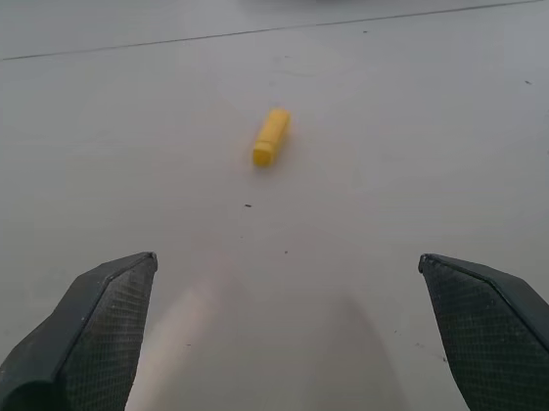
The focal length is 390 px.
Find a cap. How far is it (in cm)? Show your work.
Position in the image: (271, 137)
Endpoints: (260, 133), (282, 142)
Size in pixels = √((282 - 260)² + (142 - 133)²) = 24 px
Physical size ≈ 1.0 cm
Distance from the camera = focal length · physical size / size in pixels = 390 · 1.0 / 24 = 16.2 cm
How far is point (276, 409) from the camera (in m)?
0.107
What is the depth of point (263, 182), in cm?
17.6
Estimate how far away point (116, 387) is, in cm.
7.3
